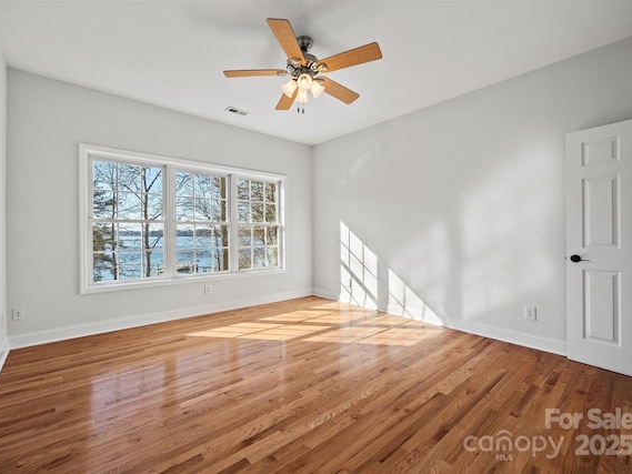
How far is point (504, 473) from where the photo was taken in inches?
60.8

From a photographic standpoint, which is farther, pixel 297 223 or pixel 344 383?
pixel 297 223

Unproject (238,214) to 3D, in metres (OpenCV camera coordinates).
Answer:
(-1.25, -0.35, 4.87)

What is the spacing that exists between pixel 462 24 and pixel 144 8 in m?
2.46

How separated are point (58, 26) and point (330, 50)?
225cm

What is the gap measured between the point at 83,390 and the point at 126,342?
3.33 feet

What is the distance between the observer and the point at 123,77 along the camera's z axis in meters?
3.20

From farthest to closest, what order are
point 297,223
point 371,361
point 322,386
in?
1. point 297,223
2. point 371,361
3. point 322,386

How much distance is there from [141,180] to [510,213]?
441 centimetres

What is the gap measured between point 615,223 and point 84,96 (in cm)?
541

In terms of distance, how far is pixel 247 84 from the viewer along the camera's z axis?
3.40 meters

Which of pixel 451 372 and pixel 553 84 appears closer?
pixel 451 372

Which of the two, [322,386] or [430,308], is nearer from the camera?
[322,386]

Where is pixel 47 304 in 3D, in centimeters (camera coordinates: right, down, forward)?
(-287, 72, 317)

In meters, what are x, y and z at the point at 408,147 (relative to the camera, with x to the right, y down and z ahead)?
(1.25, -1.23, 4.28)

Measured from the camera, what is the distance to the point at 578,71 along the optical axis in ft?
9.74

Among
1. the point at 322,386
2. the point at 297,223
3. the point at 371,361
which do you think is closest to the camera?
the point at 322,386

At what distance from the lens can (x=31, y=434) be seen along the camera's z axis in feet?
5.72

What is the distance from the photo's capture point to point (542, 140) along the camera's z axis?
10.3 feet

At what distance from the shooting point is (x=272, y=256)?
5.38 m

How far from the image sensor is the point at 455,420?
1965mm

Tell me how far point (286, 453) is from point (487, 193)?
3259 mm

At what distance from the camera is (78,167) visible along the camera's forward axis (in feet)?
11.1
